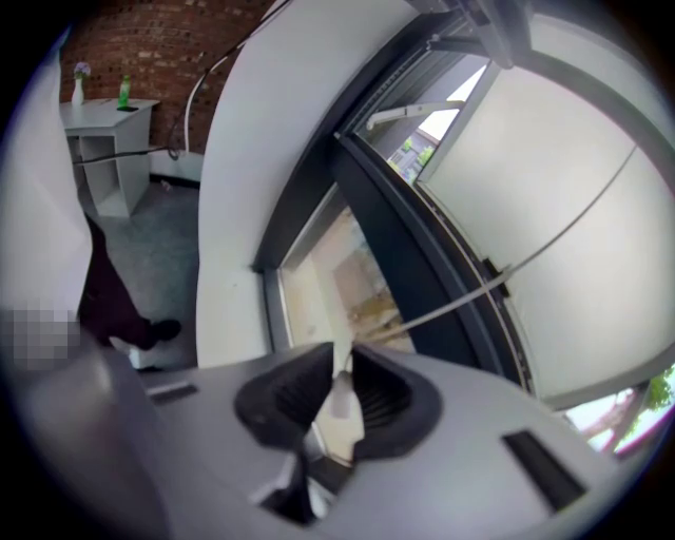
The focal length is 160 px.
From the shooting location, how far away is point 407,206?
0.612 feet

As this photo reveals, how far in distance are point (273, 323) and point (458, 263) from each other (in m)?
0.691

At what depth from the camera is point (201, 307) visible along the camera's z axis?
536 mm

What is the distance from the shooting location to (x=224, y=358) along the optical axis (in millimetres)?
487

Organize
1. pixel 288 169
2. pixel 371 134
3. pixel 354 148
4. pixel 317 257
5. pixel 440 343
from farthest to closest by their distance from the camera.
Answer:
pixel 317 257, pixel 288 169, pixel 371 134, pixel 354 148, pixel 440 343

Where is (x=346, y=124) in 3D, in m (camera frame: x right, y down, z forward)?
(0.015, -0.322, 0.293)

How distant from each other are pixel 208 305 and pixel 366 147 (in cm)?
79.1

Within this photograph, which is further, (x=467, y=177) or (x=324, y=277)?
(x=324, y=277)

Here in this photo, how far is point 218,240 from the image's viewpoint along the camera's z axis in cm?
54.5

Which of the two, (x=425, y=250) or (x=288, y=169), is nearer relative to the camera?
(x=425, y=250)

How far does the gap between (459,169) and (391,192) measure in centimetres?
38.9

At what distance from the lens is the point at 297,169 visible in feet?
1.309

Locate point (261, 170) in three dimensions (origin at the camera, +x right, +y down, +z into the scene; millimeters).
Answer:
(-225, -273, 388)

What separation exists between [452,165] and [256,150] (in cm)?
57.4

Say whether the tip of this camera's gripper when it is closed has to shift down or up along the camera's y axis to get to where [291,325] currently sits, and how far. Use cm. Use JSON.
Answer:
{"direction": "down", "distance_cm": 22.4}

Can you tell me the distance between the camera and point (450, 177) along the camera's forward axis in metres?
0.405

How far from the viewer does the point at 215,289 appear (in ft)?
1.994

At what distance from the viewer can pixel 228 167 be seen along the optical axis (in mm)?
338

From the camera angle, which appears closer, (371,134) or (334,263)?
(371,134)

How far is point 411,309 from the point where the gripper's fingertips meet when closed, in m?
0.126

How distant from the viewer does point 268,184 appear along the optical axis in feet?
1.423

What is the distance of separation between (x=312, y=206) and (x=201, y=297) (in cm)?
61.1

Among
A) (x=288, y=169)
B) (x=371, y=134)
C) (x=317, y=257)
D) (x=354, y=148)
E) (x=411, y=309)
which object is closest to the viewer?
(x=411, y=309)

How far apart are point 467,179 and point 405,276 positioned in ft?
1.401

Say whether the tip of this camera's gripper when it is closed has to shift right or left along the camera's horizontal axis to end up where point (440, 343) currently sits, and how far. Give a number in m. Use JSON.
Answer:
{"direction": "right", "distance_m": 0.121}

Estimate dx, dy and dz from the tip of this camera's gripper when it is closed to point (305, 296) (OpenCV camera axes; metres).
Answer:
(-0.194, 0.128, 0.794)

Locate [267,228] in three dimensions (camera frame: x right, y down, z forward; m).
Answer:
(-0.283, -0.146, 0.580)
